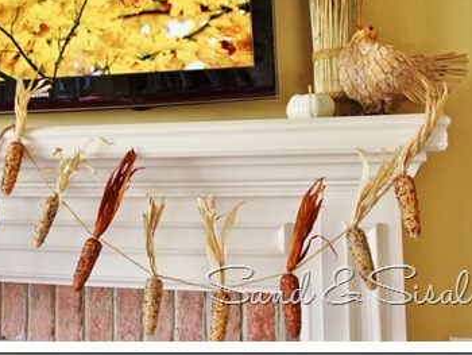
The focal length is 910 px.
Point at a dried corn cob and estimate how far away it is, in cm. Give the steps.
Pixel: (300, 255)
Edge pixels: (287, 334), (316, 180)
Size in the image = √((316 − 287)² + (334 − 180)²) = 157 px
Actual size ≈ 32.2 cm
Depth = focal length × actual size ÷ size in the image = 910 × 32.2 ÷ 157 = 186.6 cm
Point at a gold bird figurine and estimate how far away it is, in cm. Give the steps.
Pixel: (393, 72)
Edge pixels: (339, 69), (465, 74)
Size in the image = √((465 − 339)² + (74 − 69)²) = 126 px
Actual size ≈ 26.4 cm
Depth = focal length × actual size ÷ size in the image = 910 × 26.4 ÷ 126 = 190.7 cm
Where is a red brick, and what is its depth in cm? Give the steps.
Pixel: (41, 313)
Edge pixels: (39, 340), (42, 285)
Size in the image = √((42 − 39)² + (340 − 285)²) = 55 px
Actual size ≈ 13.6 cm
Depth = focal length × actual size ÷ size in the image = 910 × 13.6 ÷ 55 = 225.0 cm
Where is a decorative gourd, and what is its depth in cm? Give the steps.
Pixel: (310, 105)
Edge pixels: (287, 107), (335, 104)
Size in the image = √((335 − 287)² + (107 − 104)²) = 48 px
Actual size ≈ 10.2 cm
Depth = focal length × actual size ÷ size in the image = 910 × 10.2 ÷ 48 = 193.4 cm
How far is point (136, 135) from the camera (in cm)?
196.7
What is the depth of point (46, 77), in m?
2.197
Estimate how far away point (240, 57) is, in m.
2.052
